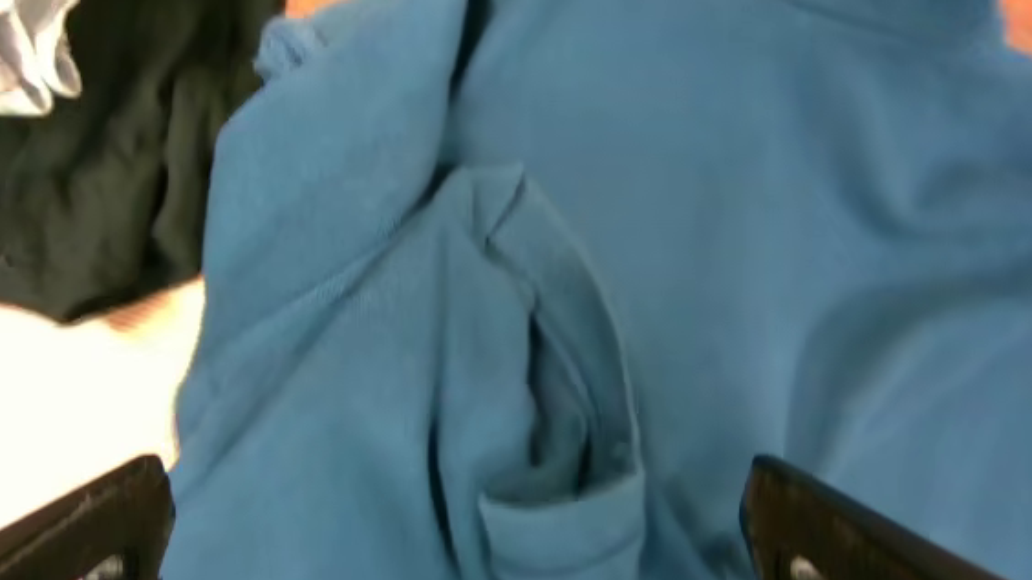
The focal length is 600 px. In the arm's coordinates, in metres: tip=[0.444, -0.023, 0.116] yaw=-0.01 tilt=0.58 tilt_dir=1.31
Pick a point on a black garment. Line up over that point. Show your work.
Black garment: at (41, 211)
Going straight down, the gripper lands at: (406, 406)
Gap right in the image: about -0.110 m
Gap up in the image: about 0.059 m
Image right, in the arm's axes = (cos(yaw), sin(yaw)) = (cos(-0.01), sin(-0.01)) = (1.000, -0.010)
Image up, in the arm's axes = (-sin(yaw), cos(yaw)) = (0.010, 1.000)
Move = gap right * image right + gap up * image up = -0.110 * (1.000, -0.010) + 0.059 * (0.010, 1.000) = (-0.109, 0.060) m
Target = tip + move = (0.444, -0.023) + (-0.109, 0.060) = (0.335, 0.037) m
Distance to move = sqrt((-0.109)^2 + 0.060^2) = 0.124 m
Already lined up (within 0.02 m)? 0.124 >= 0.02, so no
